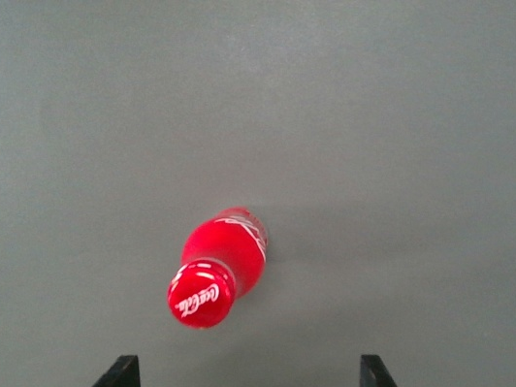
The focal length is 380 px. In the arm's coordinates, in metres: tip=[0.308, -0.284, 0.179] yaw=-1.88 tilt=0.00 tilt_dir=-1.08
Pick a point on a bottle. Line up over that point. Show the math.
Bottle: at (222, 259)
Spot straight below the gripper: (259, 265)
Offset right in the picture ≈ -0.012 m
Offset up in the picture ≈ 0.037 m
Picture right, in the arm's axes = (cos(yaw), sin(yaw)) = (cos(-1.88), sin(-1.88)) = (-0.304, -0.953)
Picture up, in the arm's axes = (-sin(yaw), cos(yaw)) = (0.953, -0.304)
Move = offset right × picture right + offset up × picture up = -0.012 × (-0.304, -0.953) + 0.037 × (0.953, -0.304) = (0.039, 0.000) m
Goal = tip + move = (0.308, -0.284) + (0.039, 0.000) = (0.347, -0.284) m
Length of the move = √(0.039² + 0.000²) = 0.039 m
Lined up before moving (within 0.02 m)? 0.039 ≥ 0.02, so no
